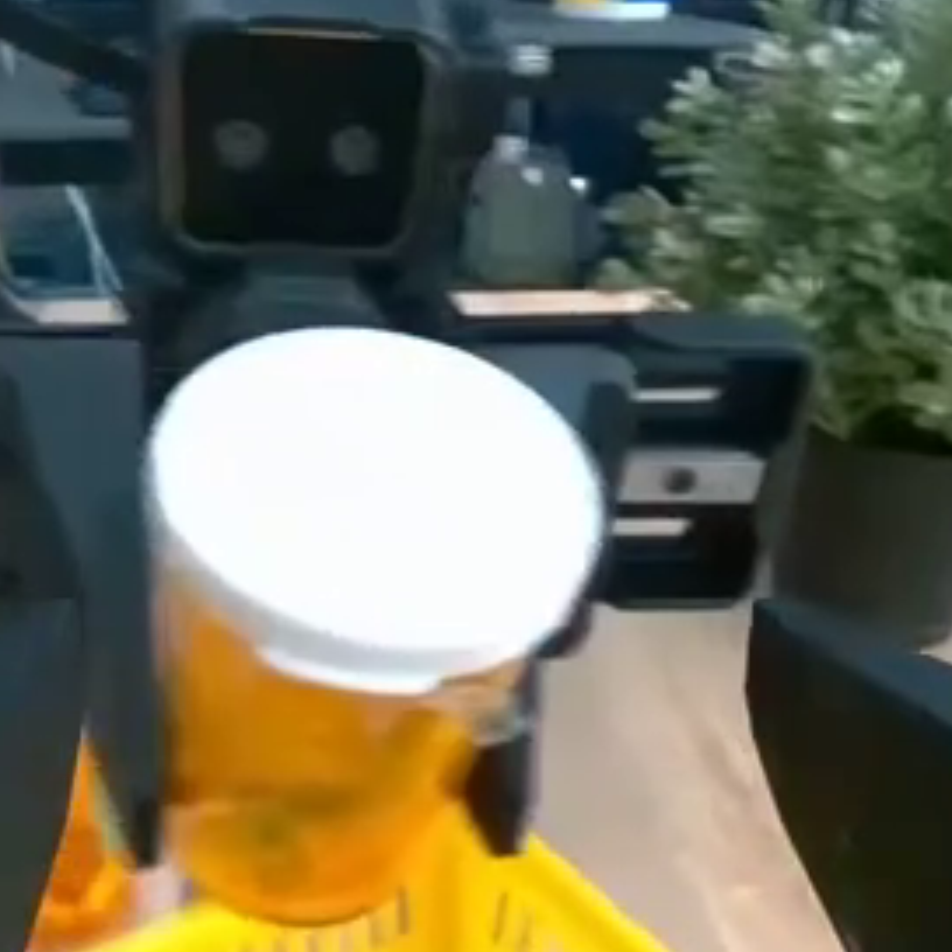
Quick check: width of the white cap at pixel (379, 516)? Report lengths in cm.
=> 4.5
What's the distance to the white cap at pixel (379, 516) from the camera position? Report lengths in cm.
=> 11.0
